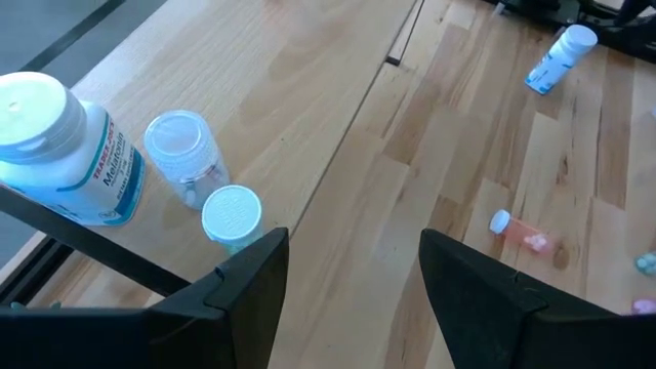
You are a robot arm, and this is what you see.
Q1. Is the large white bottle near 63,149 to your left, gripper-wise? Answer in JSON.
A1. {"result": true}

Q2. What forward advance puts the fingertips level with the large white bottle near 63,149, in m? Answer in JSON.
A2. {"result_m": 0.04}

